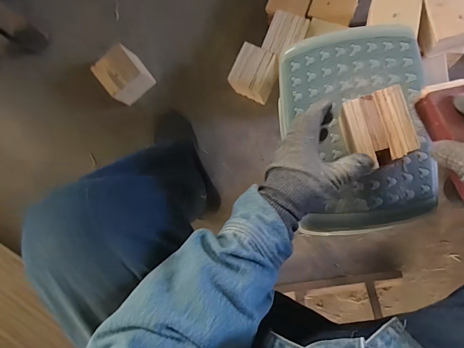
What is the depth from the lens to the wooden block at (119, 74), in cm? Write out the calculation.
Edges: (104, 53), (142, 96)
True size across the line of sight ≈ 14.2 cm
Size in pixels = √((142 - 104)² + (96 - 53)²) = 57 px
Focal length ≈ 340 px
Depth = focal length × true size / size in pixels = 340 × 14.2 / 57 = 84.7 cm
